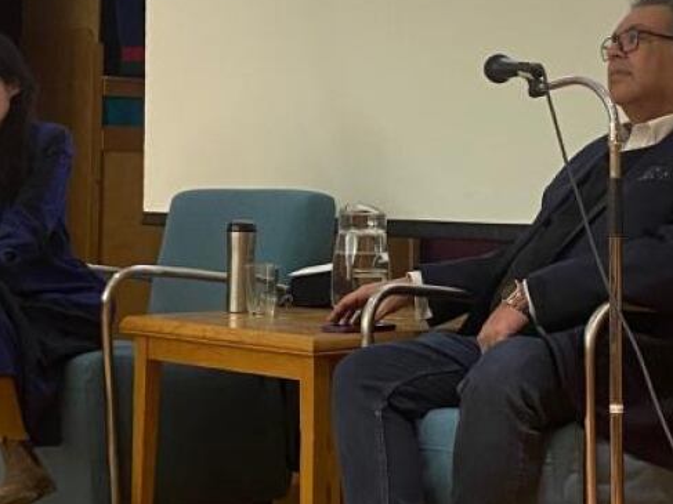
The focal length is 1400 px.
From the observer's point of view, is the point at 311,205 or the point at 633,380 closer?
the point at 633,380

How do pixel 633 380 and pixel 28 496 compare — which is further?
pixel 28 496

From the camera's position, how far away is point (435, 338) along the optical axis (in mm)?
2624

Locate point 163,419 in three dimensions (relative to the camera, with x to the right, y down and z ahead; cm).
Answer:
(-40, 39, 324)

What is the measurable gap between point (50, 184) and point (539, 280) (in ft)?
4.26

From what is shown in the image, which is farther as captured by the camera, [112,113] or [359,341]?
[112,113]

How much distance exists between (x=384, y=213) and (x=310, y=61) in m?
0.50

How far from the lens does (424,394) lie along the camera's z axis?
247 cm

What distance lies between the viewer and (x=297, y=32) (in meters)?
3.68

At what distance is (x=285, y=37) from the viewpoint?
12.2 ft

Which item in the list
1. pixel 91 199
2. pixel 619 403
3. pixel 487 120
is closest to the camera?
pixel 619 403

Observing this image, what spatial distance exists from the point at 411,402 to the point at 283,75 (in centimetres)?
151

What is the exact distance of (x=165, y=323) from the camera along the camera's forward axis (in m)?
2.87

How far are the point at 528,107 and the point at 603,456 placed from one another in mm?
1081

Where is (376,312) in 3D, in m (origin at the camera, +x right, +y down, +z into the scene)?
(0.08, 0.11, 2.64)

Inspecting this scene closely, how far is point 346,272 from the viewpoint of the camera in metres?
3.05

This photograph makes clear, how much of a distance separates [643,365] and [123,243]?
3.63 m

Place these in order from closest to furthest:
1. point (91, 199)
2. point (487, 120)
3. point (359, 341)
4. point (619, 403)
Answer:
point (619, 403) → point (359, 341) → point (487, 120) → point (91, 199)

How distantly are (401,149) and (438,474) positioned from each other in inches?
47.4

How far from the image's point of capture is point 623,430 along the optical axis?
223cm

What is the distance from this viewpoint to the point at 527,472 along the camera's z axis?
7.39ft

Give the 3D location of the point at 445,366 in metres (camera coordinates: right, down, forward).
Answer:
(0.20, 0.21, 2.52)

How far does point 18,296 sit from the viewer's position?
3.13m
